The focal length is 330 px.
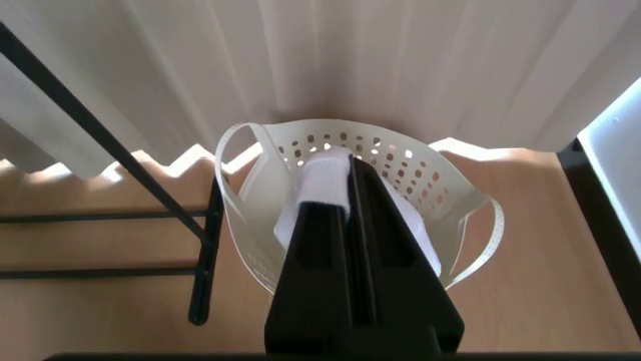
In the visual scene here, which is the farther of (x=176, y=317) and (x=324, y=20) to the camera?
(x=176, y=317)

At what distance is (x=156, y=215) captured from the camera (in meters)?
0.932

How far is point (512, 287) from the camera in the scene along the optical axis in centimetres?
78.4

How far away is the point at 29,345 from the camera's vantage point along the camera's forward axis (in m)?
0.781

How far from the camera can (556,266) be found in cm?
80.5

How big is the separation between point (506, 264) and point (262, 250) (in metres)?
0.609

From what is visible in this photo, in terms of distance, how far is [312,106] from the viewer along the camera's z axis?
0.845m

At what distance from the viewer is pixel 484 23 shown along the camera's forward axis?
2.032 ft

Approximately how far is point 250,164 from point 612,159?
0.952 m

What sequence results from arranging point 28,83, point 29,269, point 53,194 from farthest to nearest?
point 53,194, point 29,269, point 28,83

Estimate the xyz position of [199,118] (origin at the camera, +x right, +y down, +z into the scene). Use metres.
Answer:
(-0.295, -0.154, 0.812)

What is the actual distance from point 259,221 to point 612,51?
0.787 meters

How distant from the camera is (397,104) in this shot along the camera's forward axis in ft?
2.689

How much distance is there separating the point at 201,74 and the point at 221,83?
0.196 feet

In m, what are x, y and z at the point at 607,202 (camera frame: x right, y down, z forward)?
(0.715, 0.051, 0.810)

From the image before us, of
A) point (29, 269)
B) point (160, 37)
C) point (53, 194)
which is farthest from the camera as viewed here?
point (53, 194)

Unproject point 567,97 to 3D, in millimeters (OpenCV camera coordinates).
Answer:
(586, -197, 770)

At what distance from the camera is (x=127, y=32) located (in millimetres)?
606

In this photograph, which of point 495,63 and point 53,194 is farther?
point 53,194

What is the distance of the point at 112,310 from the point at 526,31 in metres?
1.107

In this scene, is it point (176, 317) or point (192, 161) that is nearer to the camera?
point (176, 317)

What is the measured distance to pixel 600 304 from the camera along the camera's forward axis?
0.753 meters

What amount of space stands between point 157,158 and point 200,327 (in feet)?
1.618
